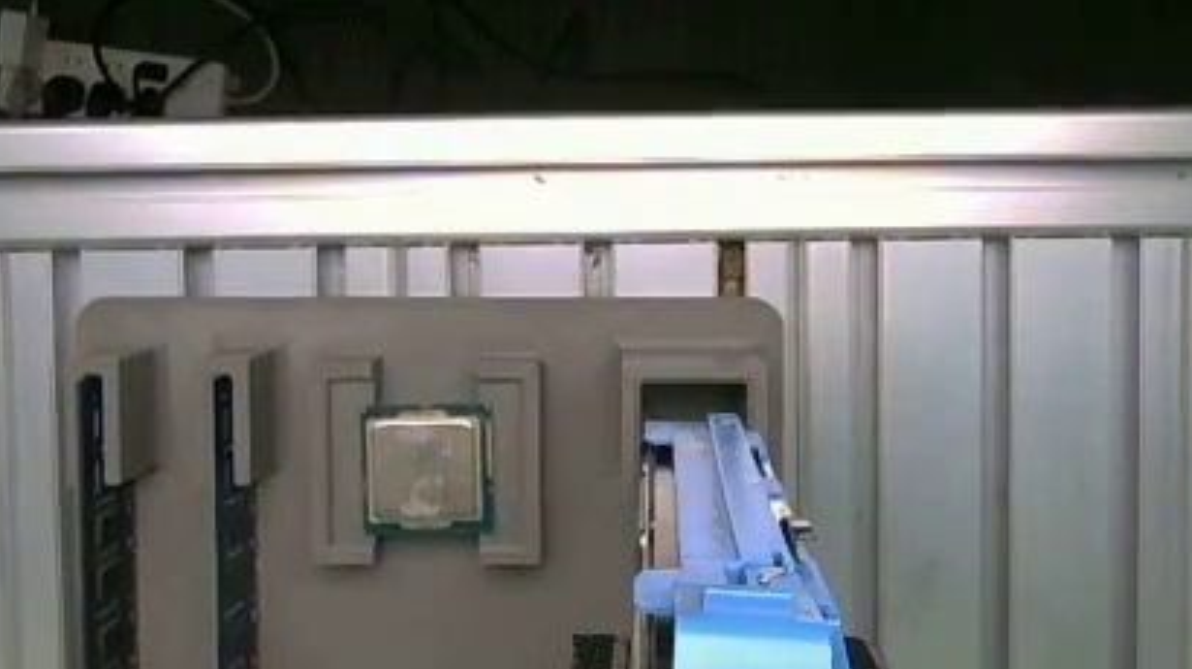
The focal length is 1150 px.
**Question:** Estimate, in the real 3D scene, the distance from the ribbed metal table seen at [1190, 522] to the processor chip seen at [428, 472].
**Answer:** 0.231 metres

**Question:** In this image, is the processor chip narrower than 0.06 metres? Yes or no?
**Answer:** Yes

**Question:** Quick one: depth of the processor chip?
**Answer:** 0.325 metres

